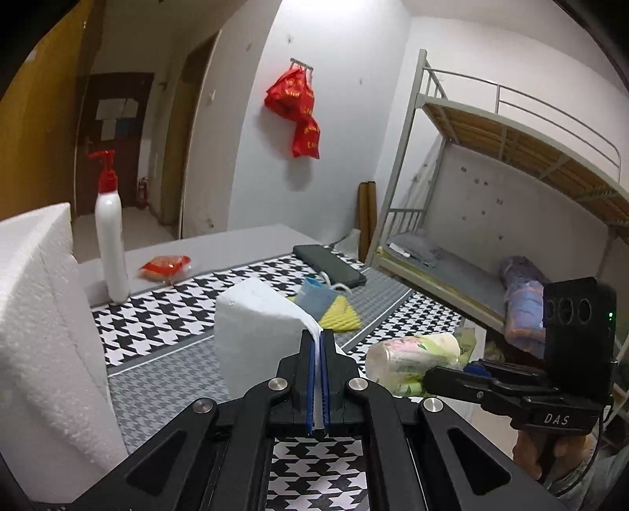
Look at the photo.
depth at the houndstooth mat @ (157,311) (centimeters): 26.6
depth at the red packet @ (165,267) (centimeters): 31.9
depth at the white pump bottle @ (112,236) (centimeters): 21.4
